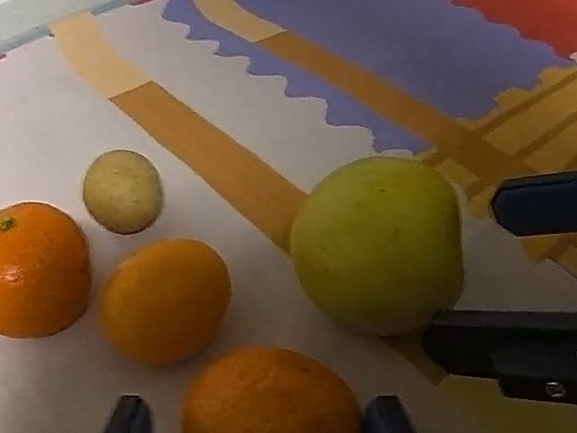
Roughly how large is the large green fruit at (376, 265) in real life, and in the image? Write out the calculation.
Real span: about 4.6 cm
Opposite edges: (369, 158), (381, 334)
Apparent span = sqrt((381 - 369)^2 + (334 - 158)^2) = 176 px
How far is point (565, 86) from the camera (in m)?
0.259
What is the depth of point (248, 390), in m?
0.111
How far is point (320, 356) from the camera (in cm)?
15.5
